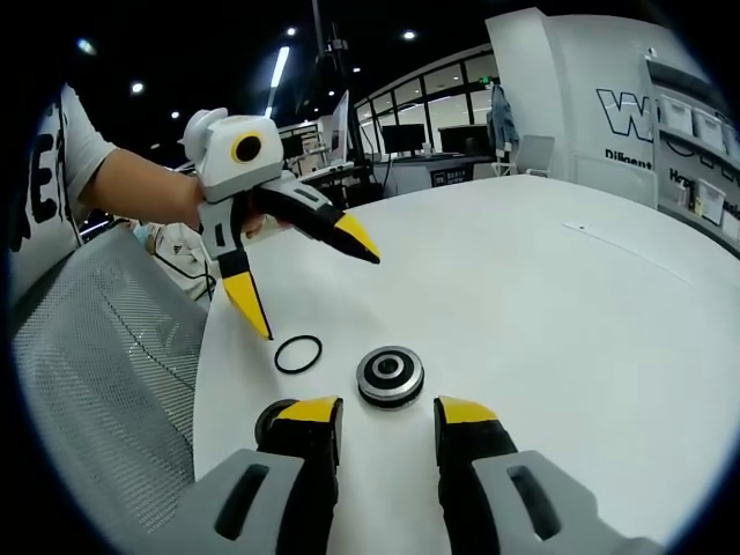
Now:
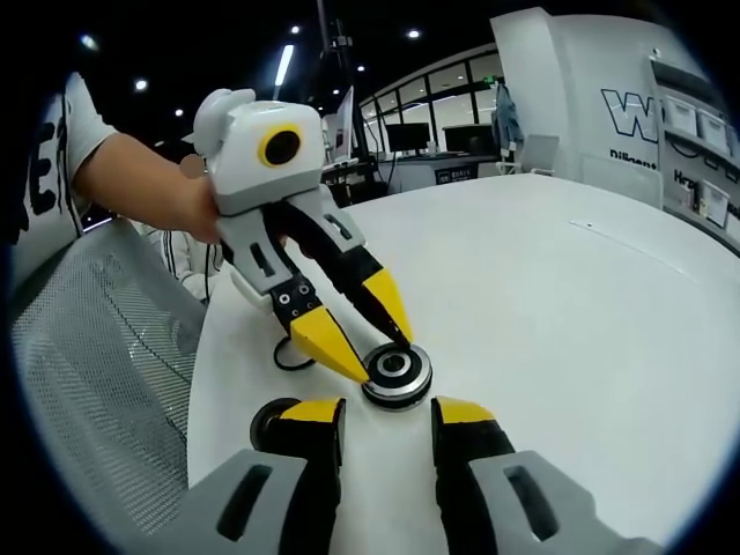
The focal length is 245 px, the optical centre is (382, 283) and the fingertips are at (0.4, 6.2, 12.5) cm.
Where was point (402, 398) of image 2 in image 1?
[396, 399]
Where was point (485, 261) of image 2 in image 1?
[477, 265]
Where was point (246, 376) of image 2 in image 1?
[249, 379]
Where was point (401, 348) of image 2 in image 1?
[395, 351]
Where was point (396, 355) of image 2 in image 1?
[389, 358]
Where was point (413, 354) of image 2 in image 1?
[405, 357]
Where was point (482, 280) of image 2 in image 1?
[475, 283]
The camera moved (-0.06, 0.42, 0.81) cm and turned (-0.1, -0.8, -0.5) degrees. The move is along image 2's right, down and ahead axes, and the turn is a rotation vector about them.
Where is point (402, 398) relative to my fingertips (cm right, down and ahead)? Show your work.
In image 1: (396, 399)
Lens distortion: small
Without the rotation = (396, 399) rotated by (0.1, 0.8, 0.5) degrees = (398, 399)
Parallax in x = 398 - 402 = -4 px, too small to triangulate
Depth by eye ≈ 12.3 cm
Right of the camera ≈ 1.1 cm
Down from the camera ≈ 6.3 cm
From the fingertips = (right, down, depth) - fingertips = (1.1, 6.3, 12.3) - (0.4, 6.2, 12.5) = (0.7, 0.1, -0.2) cm
Between the fingers? yes
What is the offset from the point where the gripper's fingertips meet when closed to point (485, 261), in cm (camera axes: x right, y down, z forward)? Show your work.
In image 1: (477, 265)
Lens distortion: small
Without the rotation = (477, 265) rotated by (0.1, 0.8, 0.5) degrees = (481, 265)
Parallax in x = 481 - 485 = -4 px, too small to triangulate
Depth by eye ≈ 25.9 cm
Right of the camera ≈ 11.6 cm
Down from the camera ≈ -2.5 cm
From the fingertips = (right, down, depth) - fingertips = (11.6, -2.5, 25.9) - (0.4, 6.2, 12.5) = (11.2, -8.7, 13.4) cm
Between the fingers? no
